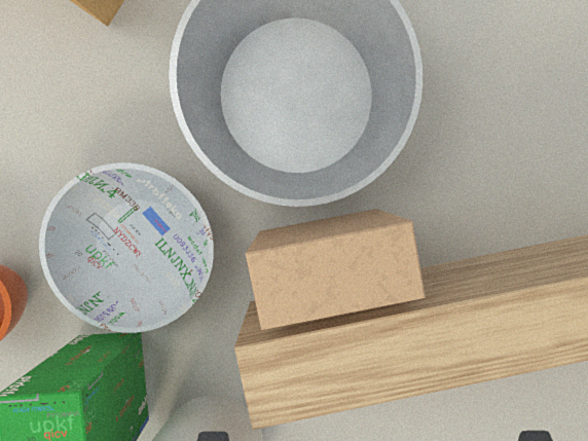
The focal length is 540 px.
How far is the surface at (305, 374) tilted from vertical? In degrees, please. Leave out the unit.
90
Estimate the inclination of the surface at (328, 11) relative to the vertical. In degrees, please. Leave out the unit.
18
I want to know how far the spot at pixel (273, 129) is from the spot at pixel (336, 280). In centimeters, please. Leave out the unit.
12.4
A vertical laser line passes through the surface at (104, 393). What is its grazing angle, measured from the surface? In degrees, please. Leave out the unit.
0
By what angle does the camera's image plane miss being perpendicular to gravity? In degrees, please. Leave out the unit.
4
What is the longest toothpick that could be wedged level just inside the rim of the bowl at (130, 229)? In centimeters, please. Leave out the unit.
8.6
